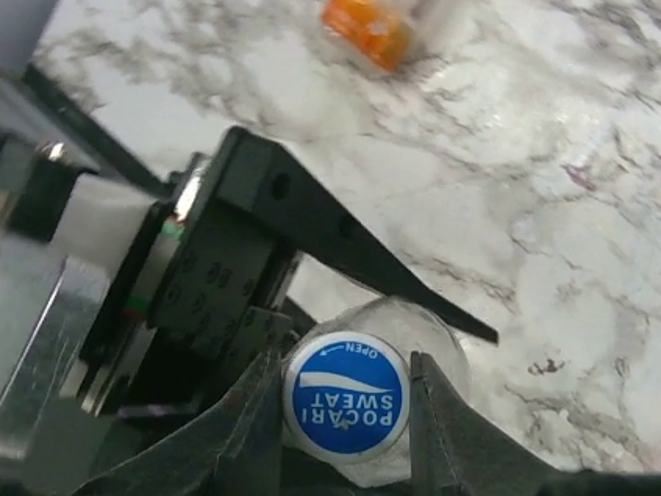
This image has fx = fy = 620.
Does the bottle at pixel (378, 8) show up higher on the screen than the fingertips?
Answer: Yes.
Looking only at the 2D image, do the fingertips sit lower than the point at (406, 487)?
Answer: No.
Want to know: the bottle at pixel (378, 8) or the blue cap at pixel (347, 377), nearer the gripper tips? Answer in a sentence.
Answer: Between the blue cap at pixel (347, 377) and the bottle at pixel (378, 8), the end-of-arm tool is nearest to the blue cap.
